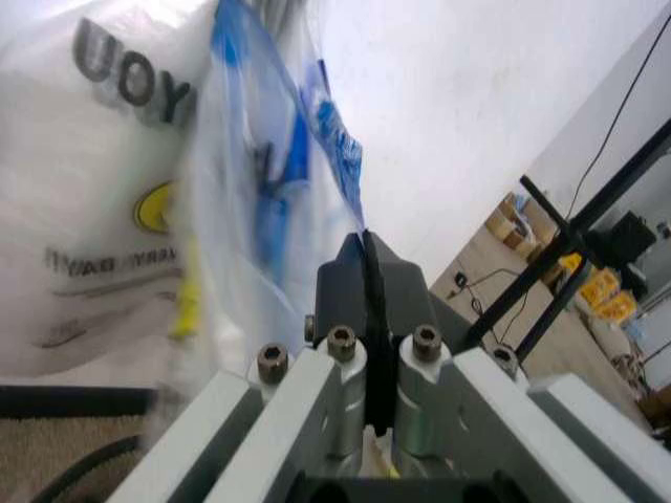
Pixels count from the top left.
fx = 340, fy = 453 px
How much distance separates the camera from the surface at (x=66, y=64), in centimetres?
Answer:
24.9 cm.
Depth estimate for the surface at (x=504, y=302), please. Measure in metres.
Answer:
I'd estimate 1.272 m.
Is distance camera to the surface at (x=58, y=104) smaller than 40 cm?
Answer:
yep
